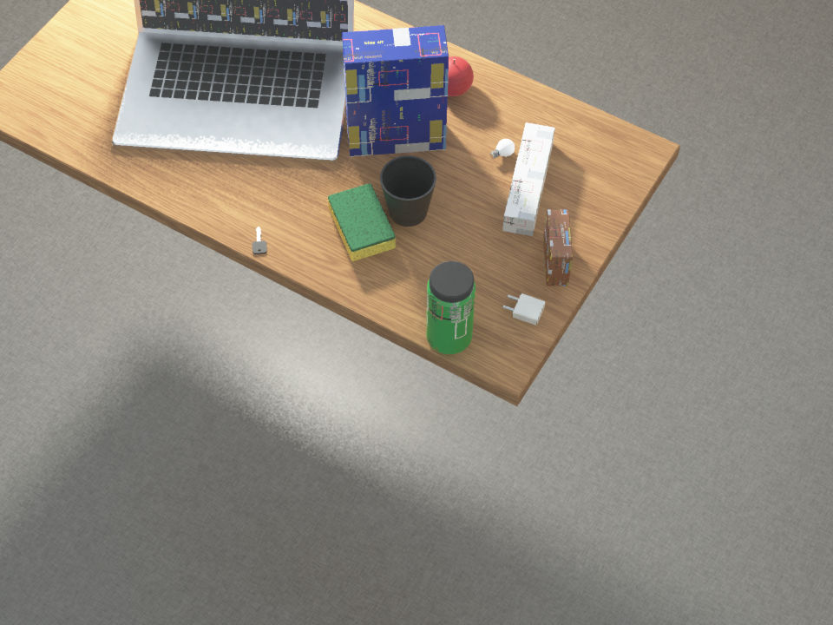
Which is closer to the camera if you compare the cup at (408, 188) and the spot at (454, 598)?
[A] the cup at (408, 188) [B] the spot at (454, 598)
[A] the cup at (408, 188)
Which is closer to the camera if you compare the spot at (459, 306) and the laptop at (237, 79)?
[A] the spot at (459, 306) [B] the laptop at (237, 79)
[A] the spot at (459, 306)
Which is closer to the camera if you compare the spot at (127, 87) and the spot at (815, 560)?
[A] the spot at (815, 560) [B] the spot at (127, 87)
[B] the spot at (127, 87)
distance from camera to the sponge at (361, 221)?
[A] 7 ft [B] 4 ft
[A] 7 ft
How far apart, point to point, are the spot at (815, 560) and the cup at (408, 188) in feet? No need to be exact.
4 ft.
